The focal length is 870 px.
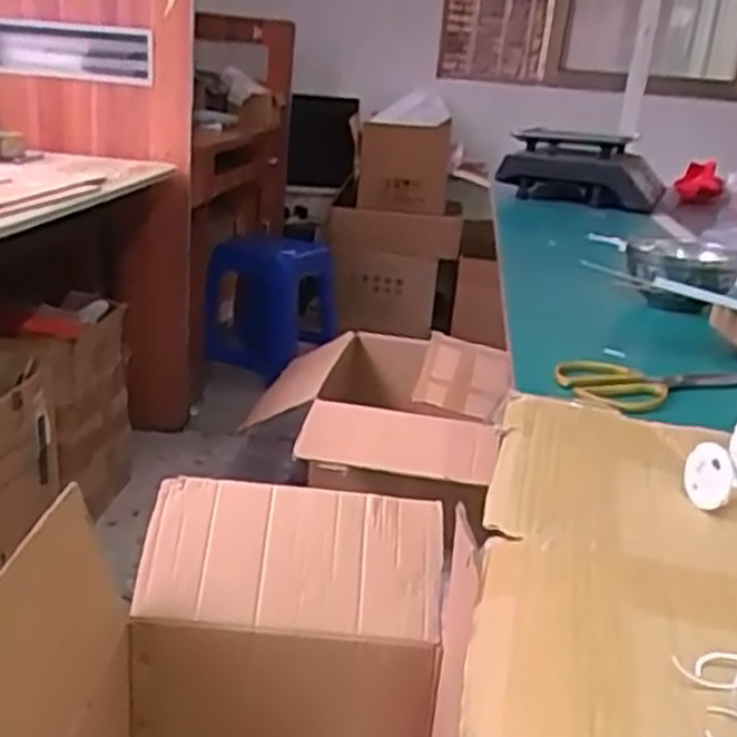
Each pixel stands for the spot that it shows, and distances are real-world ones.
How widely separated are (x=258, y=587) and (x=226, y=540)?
0.272 feet

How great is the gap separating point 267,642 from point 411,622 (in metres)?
0.189

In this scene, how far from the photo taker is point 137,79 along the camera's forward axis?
2250 mm

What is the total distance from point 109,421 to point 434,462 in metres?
0.785

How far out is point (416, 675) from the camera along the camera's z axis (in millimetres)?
1093

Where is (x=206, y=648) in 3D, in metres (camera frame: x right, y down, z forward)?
(-0.213, 0.369, 1.120)

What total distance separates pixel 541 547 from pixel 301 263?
96.99 inches

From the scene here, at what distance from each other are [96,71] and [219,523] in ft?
5.149

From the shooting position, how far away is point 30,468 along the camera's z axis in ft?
5.382

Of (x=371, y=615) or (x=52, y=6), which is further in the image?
(x=52, y=6)

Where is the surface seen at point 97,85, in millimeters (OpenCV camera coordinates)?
(-719, -750, 2293)

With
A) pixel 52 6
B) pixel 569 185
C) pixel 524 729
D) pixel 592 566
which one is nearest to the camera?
pixel 524 729

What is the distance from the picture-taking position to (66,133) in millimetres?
2330

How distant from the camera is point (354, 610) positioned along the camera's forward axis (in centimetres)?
112.6

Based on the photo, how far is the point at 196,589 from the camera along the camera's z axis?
1.132 meters

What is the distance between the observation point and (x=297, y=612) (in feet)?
3.652

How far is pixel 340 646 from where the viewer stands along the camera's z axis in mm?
1102

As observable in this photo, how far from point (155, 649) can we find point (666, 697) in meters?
0.888

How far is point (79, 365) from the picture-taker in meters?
1.879

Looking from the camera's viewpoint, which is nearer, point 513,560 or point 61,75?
point 513,560

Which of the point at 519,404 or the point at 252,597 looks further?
the point at 252,597

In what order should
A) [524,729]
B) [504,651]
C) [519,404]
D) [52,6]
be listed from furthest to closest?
[52,6]
[519,404]
[504,651]
[524,729]

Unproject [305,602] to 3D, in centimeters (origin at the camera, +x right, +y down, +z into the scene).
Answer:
(-8.2, 30.7, 112.0)
